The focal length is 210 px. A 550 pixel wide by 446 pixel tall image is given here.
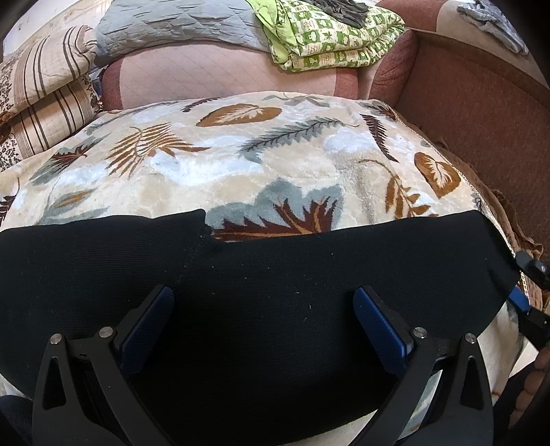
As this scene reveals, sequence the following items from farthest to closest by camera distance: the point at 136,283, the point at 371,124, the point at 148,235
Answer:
1. the point at 371,124
2. the point at 148,235
3. the point at 136,283

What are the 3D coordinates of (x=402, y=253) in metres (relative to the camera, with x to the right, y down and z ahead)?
(0.088, 0.020, 0.127)

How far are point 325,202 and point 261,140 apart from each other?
13.2 cm

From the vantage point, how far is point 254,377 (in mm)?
81

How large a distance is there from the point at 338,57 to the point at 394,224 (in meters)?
0.538

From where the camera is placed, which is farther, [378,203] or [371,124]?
[371,124]

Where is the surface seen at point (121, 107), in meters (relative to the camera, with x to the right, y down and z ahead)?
(-0.432, -0.334, 0.421)

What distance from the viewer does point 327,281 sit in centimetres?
11.4

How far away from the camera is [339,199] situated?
0.193m

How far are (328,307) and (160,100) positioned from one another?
60.9 cm

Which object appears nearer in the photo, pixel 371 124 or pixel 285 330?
pixel 285 330

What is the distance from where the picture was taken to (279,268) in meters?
0.118

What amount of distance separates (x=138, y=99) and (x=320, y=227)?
0.595m

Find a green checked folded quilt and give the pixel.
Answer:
[329,36]

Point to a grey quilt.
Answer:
(178,30)

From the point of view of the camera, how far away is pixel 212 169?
20.2 centimetres

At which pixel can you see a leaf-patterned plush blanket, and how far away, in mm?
(239,160), 214 mm

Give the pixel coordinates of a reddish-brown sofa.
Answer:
(464,113)

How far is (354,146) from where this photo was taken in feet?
0.759

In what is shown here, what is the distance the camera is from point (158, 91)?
0.431 m

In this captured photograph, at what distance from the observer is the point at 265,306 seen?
10.3cm
